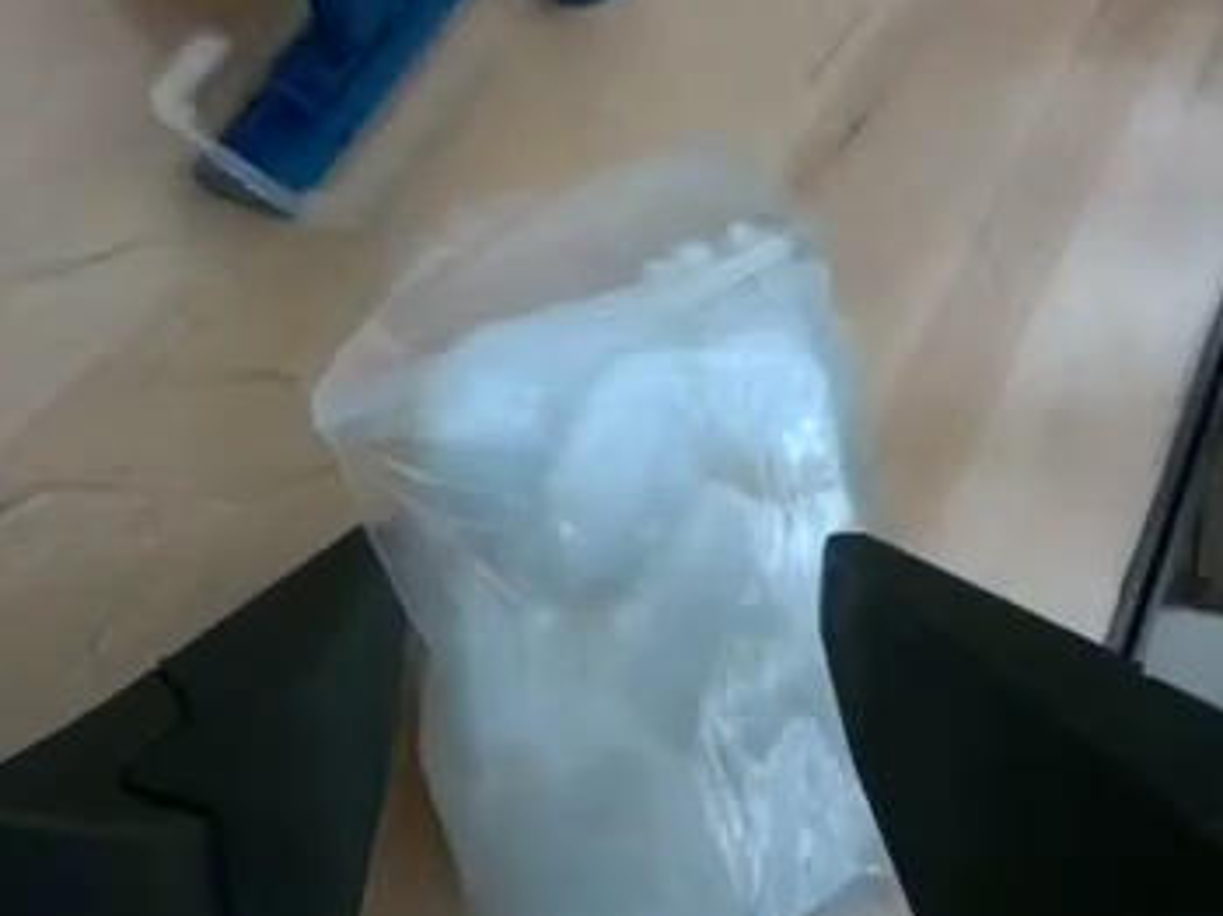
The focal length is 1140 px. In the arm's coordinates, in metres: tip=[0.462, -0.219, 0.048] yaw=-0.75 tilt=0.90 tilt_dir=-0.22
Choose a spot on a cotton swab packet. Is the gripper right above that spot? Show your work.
Cotton swab packet: at (644, 596)
Spot straight below the gripper: (603, 574)
Gap right in the image ~ 0.005 m
Gap up in the image ~ -0.002 m
Image right, in the arm's axes = (cos(yaw), sin(yaw)) = (cos(-0.75), sin(-0.75)) = (0.732, -0.682)
Image up, in the arm's axes = (-sin(yaw), cos(yaw)) = (0.682, 0.732)
Move = gap right * image right + gap up * image up = 0.005 * (0.732, -0.682) + (-0.002) * (0.682, 0.732) = (0.002, -0.005) m
Target = tip + move = (0.462, -0.219) + (0.002, -0.005) = (0.464, -0.224) m
Distance to move = sqrt(0.002**2 + (-0.005)**2) = 0.005 m
Lined up (within 0.02 m)? 0.005 < 0.02, so yes
